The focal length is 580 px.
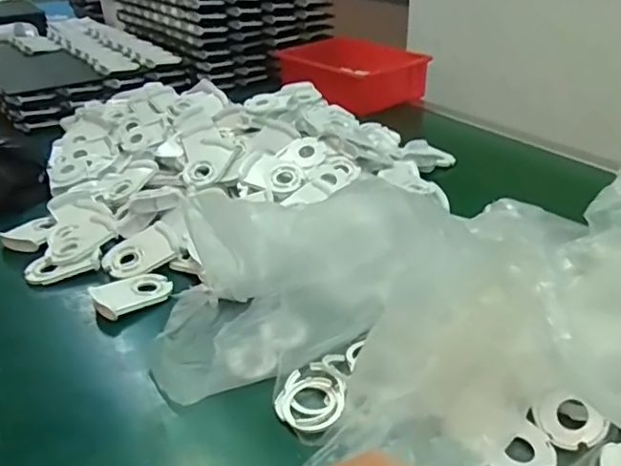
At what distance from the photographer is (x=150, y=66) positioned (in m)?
1.210

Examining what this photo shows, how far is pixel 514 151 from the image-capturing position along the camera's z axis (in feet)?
4.235

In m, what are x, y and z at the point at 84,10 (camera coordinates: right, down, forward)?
(-0.852, -0.841, 2.185)

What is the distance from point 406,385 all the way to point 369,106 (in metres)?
0.888

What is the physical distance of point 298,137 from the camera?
803mm

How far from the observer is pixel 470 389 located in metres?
0.432

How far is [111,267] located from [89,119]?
17.42 inches

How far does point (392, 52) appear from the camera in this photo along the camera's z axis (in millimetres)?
1260

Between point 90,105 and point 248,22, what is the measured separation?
41.5 cm

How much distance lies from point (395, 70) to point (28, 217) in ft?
2.605

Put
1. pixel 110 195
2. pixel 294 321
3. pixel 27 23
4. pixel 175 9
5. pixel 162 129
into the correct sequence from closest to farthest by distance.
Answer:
pixel 294 321, pixel 110 195, pixel 162 129, pixel 175 9, pixel 27 23

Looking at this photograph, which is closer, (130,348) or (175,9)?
(130,348)

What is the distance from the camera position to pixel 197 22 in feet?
4.072

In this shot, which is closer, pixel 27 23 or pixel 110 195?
pixel 110 195

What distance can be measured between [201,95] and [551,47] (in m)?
1.026

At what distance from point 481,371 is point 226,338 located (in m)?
0.214

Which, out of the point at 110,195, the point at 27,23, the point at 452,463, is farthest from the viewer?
the point at 27,23

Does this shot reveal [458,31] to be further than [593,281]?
Yes

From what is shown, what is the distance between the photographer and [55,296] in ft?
2.101

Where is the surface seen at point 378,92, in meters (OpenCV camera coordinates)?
(0.146, -0.301, 1.238)

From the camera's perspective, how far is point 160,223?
2.323 feet

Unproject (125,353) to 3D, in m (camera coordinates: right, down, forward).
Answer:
(-0.177, 0.116, 0.555)

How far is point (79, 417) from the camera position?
1.612 feet
